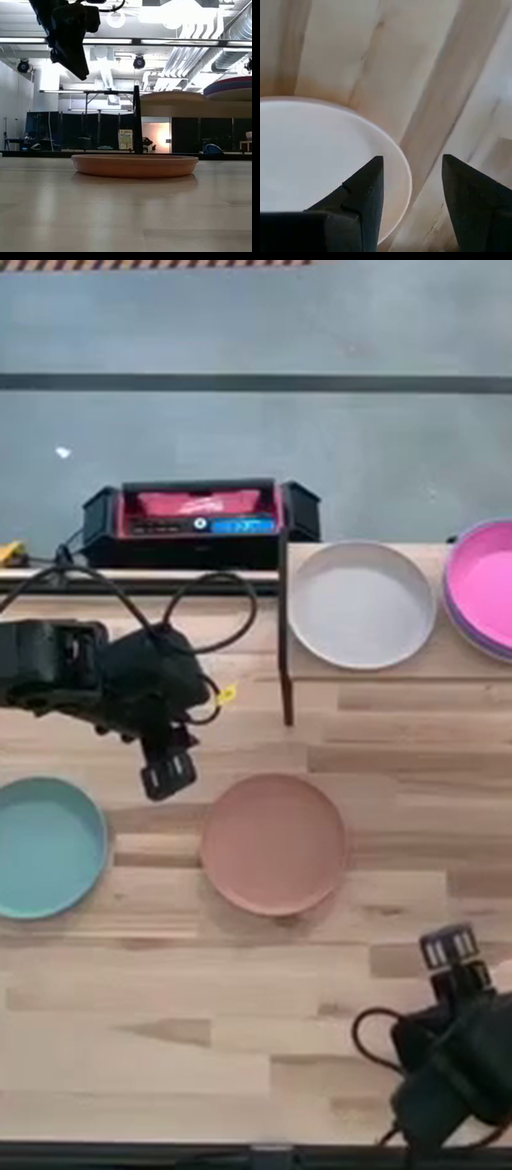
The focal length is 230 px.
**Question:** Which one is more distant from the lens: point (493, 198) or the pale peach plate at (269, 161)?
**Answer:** Between point (493, 198) and the pale peach plate at (269, 161), the greater distance from the camera belongs to the pale peach plate at (269, 161).

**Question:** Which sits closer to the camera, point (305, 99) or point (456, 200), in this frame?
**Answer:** In the comparison between point (305, 99) and point (456, 200), the closer to the camera is point (456, 200).

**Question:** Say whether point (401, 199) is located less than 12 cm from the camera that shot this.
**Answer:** No

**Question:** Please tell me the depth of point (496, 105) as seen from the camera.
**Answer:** The distance from the camera to point (496, 105) is 20.2 cm.

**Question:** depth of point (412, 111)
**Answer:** Seen from the camera, point (412, 111) lies at a depth of 18.3 cm.

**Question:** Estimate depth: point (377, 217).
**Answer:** In camera coordinates, point (377, 217) has a depth of 8.1 cm.

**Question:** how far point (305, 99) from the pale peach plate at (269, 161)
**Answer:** The distance of point (305, 99) from the pale peach plate at (269, 161) is about 6.2 cm.

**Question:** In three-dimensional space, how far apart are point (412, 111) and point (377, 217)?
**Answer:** The segment joining point (412, 111) and point (377, 217) has a length of 11.4 cm.

